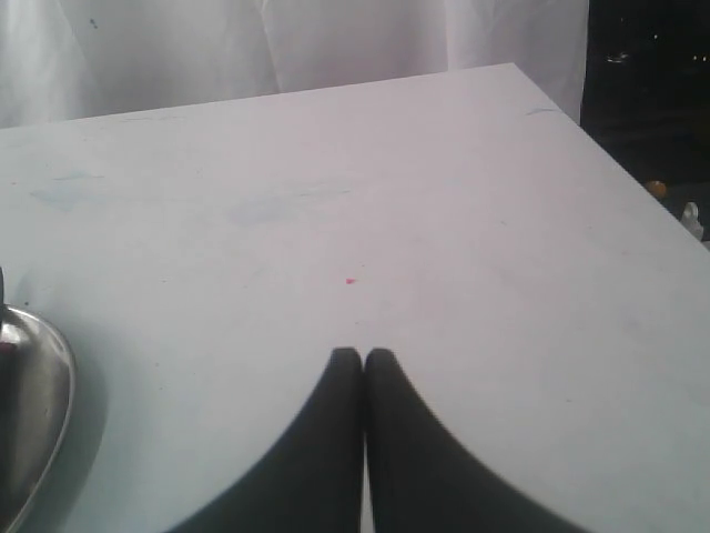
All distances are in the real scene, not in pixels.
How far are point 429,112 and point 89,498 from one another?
0.490 metres

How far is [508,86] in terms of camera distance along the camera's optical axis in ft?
2.160

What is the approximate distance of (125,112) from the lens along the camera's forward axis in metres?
0.742

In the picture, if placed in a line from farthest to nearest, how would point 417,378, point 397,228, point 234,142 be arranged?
point 234,142 → point 397,228 → point 417,378

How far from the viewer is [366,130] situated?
1.972 ft

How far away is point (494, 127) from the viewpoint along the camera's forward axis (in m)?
0.576

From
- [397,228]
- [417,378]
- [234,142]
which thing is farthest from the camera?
[234,142]

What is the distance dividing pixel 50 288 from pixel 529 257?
369mm

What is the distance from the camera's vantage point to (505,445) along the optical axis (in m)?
0.285

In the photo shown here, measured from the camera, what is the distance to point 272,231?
1.521ft

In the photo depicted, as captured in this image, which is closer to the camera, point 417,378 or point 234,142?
point 417,378

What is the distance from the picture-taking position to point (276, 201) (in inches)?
19.77

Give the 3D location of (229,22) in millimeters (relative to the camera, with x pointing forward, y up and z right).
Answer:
(680, 271, -154)

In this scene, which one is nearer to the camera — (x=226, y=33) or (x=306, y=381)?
(x=306, y=381)

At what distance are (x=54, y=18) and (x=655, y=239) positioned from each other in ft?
2.267

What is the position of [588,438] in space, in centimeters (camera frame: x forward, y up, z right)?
(28.4, -10.1, 12.1)

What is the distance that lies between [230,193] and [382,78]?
311 millimetres

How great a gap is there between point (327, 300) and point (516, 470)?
0.167 meters

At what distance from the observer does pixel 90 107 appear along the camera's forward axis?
73.5 centimetres

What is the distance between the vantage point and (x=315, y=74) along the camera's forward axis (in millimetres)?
724

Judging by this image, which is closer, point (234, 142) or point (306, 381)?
point (306, 381)

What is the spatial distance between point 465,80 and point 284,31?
23.5 cm

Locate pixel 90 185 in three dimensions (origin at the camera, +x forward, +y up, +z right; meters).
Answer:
(0.563, 0.058, -0.268)
